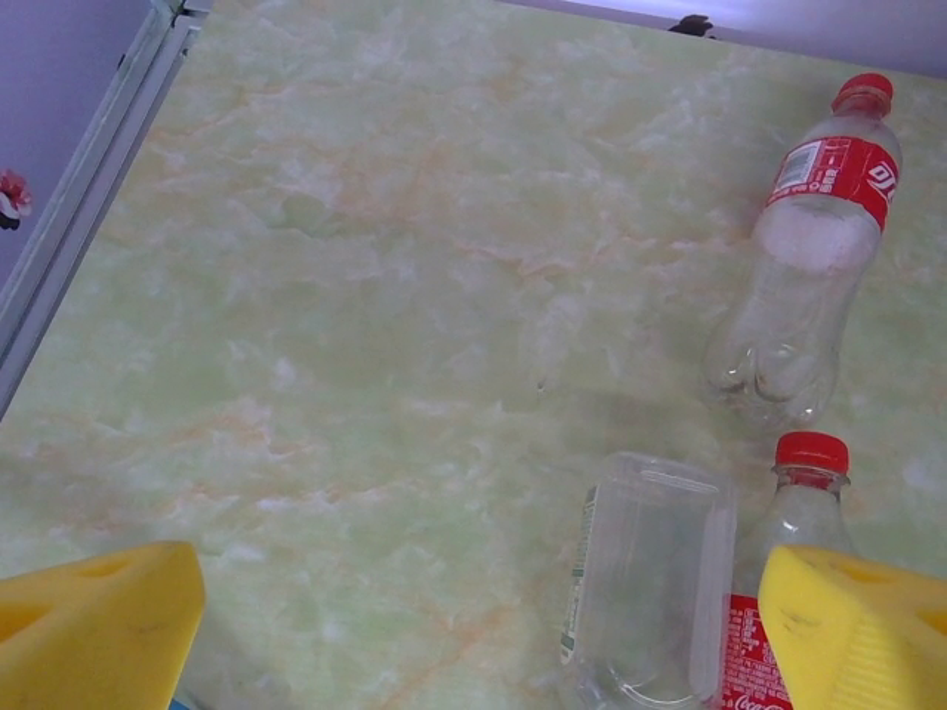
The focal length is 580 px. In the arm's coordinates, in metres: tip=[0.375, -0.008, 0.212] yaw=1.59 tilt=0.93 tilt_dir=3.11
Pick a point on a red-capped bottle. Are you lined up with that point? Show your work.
Red-capped bottle: pixel (807, 252)
Where the gripper would land, going straight down: (452, 587)
Offset right in the image ≈ 0.179 m
Offset up in the image ≈ 0.164 m
Image right, in the arm's axes = (cos(yaw), sin(yaw)) = (cos(1.59), sin(1.59)) = (-0.019, 1.000)
Image up, in the arm's axes = (-sin(yaw), cos(yaw)) = (-1.000, -0.019)
Move = offset right × image right + offset up × image up = 0.179 × (-0.019, 1.000) + 0.164 × (-1.000, -0.019) = (-0.167, 0.176) m
Goal = tip + move = (0.375, -0.008) + (-0.167, 0.176) = (0.208, 0.168) m
Length of the move = √((-0.167)² + 0.176²) = 0.243 m
Lined up (within 0.02 m)? 0.243 ≥ 0.02, so no
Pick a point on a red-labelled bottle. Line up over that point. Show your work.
Red-labelled bottle: pixel (807, 511)
Where the gripper would land, going straight down: (452, 587)
Offset right in the image ≈ 0.160 m
Offset up in the image ≈ 0.033 m
Image right, in the arm's axes = (cos(yaw), sin(yaw)) = (cos(1.59), sin(1.59)) = (-0.019, 1.000)
Image up, in the arm's axes = (-sin(yaw), cos(yaw)) = (-1.000, -0.019)
Move = offset right × image right + offset up × image up = 0.160 × (-0.019, 1.000) + 0.033 × (-1.000, -0.019) = (-0.036, 0.159) m
Goal = tip + move = (0.375, -0.008) + (-0.036, 0.159) = (0.339, 0.151) m
Length of the move = √((-0.036)² + 0.159²) = 0.163 m
Lined up before moving (within 0.02 m)? 0.163 ≥ 0.02, so no
